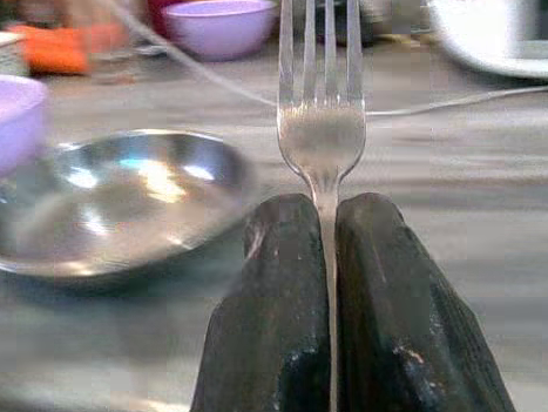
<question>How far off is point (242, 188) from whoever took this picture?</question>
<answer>0.266 m.</answer>
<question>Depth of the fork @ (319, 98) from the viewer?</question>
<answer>0.125 m.</answer>
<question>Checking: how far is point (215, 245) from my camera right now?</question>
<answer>0.248 m.</answer>
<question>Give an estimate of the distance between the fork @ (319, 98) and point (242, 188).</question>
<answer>0.145 m.</answer>
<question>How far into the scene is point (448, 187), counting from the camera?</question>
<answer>0.293 m.</answer>
